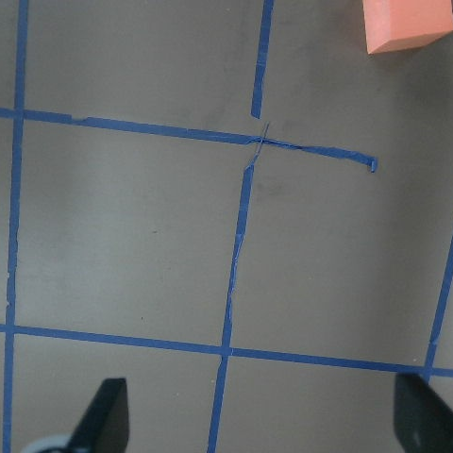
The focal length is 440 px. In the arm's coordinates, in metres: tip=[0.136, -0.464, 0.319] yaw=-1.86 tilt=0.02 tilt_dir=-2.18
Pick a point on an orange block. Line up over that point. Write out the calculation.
Orange block: at (405, 23)
Spot straight below the gripper: (232, 247)
Gap right in the picture ≈ 0.156 m
Gap up in the picture ≈ 0.209 m
Picture right, in the arm's axes = (cos(yaw), sin(yaw)) = (cos(-1.86), sin(-1.86)) = (-0.285, -0.958)
Picture up, in the arm's axes = (-sin(yaw), cos(yaw)) = (0.958, -0.285)
Move = gap right × picture right + gap up × picture up = 0.156 × (-0.285, -0.958) + 0.209 × (0.958, -0.285) = (0.156, -0.209) m
New position = tip + move = (0.136, -0.464) + (0.156, -0.209) = (0.292, -0.673) m
Distance to move = √(0.156² + (-0.209)²) = 0.261 m
Already lined up (within 0.02 m)? 0.261 ≥ 0.02, so no
